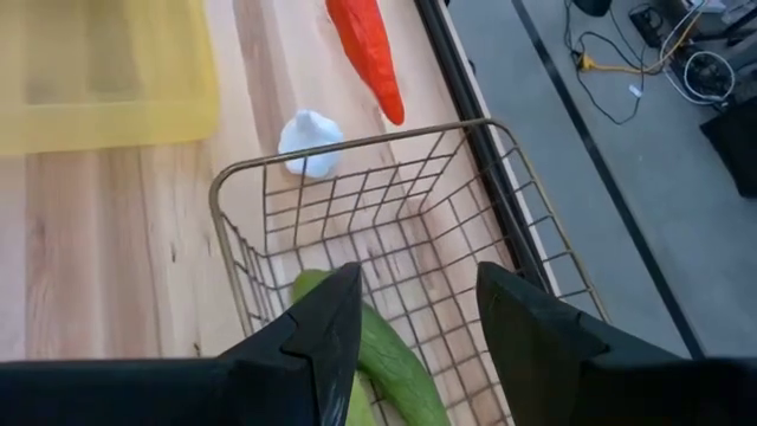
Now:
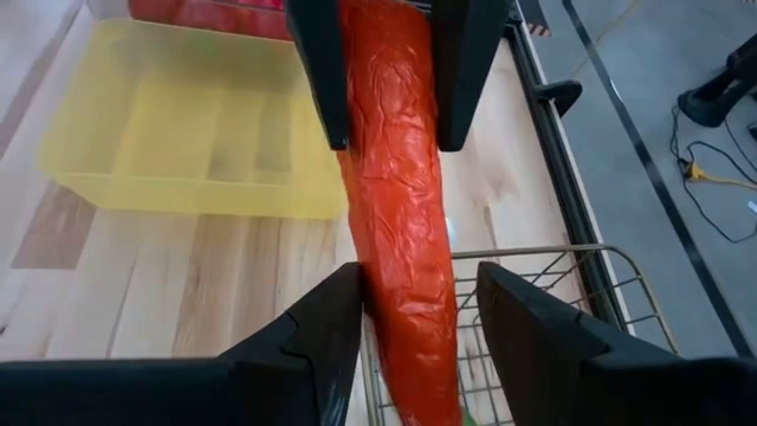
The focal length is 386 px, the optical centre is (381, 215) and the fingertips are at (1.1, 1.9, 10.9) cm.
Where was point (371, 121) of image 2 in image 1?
out of view
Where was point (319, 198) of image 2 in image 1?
[188, 114]
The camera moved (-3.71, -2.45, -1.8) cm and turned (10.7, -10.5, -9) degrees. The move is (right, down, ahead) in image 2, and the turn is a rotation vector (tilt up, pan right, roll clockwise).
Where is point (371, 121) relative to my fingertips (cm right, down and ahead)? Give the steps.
In image 1: out of view, so can't triangulate
Depth by eye ≈ 10.2 cm
Right of the camera = (x - centre x) * depth / focal length = (371 - 381) * 10.2 / 386 = -0.3 cm
Down from the camera = (y - centre y) * depth / focal length = (121 - 215) * 10.2 / 386 = -2.5 cm
From the fingertips = (right, down, depth) - fingertips = (-0.3, -2.5, 10.2) - (1.1, 1.9, 10.9) = (-1.4, -4.4, -0.7) cm
Between the fingers? no
